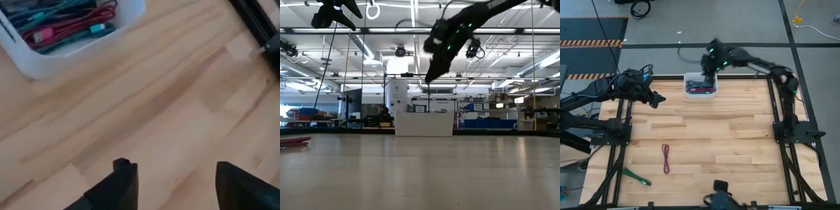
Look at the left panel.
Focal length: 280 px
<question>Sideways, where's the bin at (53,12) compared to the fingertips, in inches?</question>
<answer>5.9 inches to the left to line up with the bin at (53,12).</answer>
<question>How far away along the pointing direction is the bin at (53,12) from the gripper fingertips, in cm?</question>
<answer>About 32.0 centimeters.</answer>
